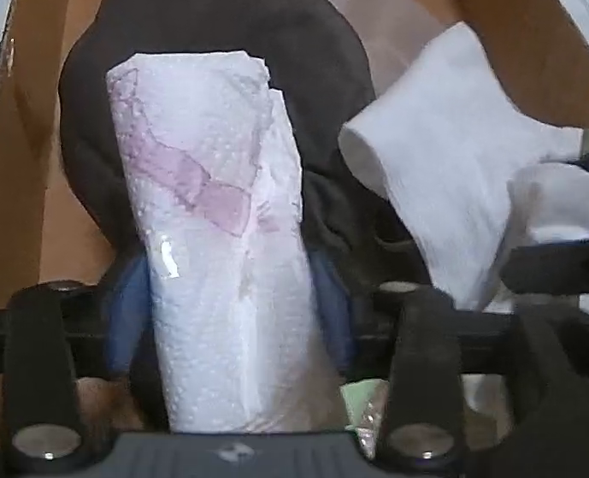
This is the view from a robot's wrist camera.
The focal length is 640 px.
Is an open cardboard box in the frame?
Answer:
Yes
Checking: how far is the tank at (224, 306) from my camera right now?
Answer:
No tank in this image
